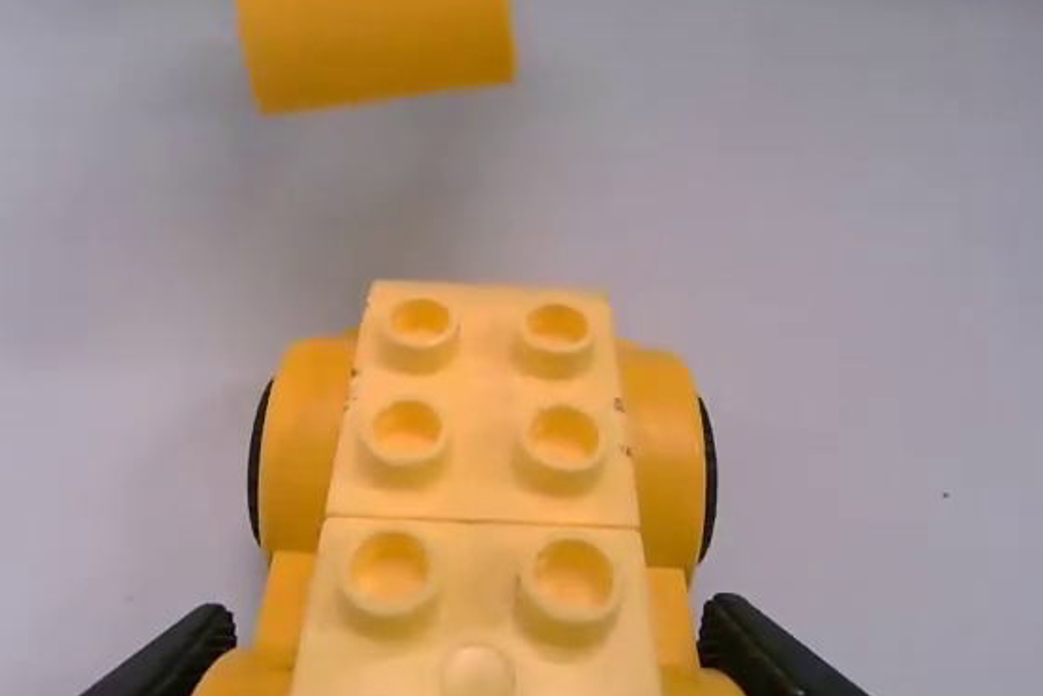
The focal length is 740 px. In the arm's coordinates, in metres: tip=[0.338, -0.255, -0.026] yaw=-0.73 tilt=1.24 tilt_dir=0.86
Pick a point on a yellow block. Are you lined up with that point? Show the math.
Yellow block: pixel (376, 6)
Going straight down, the gripper lands at: (468, 640)
Error right in the image ≈ -0.007 m
Error up in the image ≈ 0.049 m
Image right, in the arm's axes = (cos(yaw), sin(yaw)) = (cos(-0.73), sin(-0.73)) = (0.745, -0.667)
Image up, in the arm's axes = (-sin(yaw), cos(yaw)) = (0.667, 0.745)
Move = error right × image right + error up × image up = -0.007 × (0.745, -0.667) + 0.049 × (0.667, 0.745) = (0.027, 0.041) m
Target = tip + move = (0.338, -0.255) + (0.027, 0.041) = (0.365, -0.214) m
Distance to move = √(0.027² + 0.041²) = 0.049 m
Lined up (within 0.02 m)? 0.049 ≥ 0.02, so no
